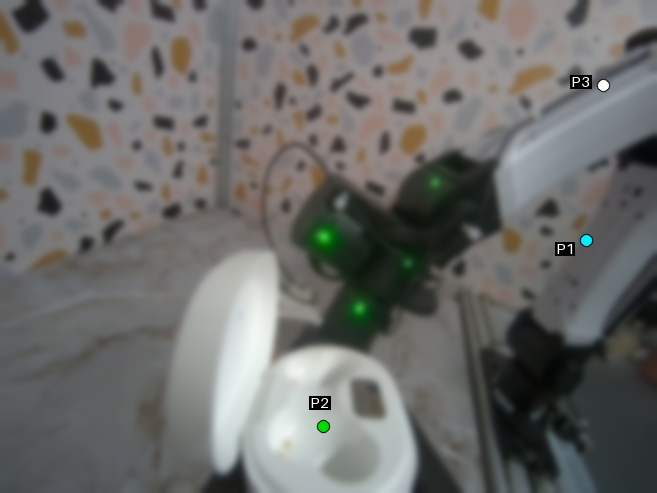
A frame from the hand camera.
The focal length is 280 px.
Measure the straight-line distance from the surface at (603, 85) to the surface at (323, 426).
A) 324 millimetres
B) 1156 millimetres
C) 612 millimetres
A
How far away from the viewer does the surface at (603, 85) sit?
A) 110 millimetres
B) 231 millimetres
B
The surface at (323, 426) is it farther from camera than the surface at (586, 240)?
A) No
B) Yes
A
